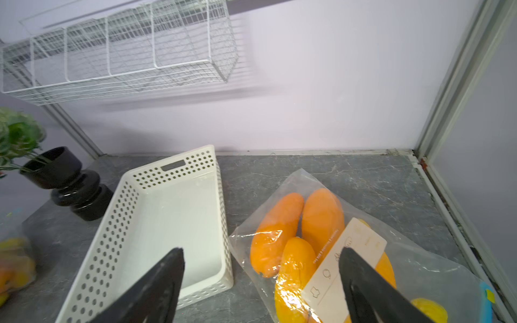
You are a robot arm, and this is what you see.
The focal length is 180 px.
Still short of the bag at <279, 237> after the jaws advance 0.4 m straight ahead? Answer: no
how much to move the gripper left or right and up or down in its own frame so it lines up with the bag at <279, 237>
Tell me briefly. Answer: Move 0.032 m right and 0.158 m down.
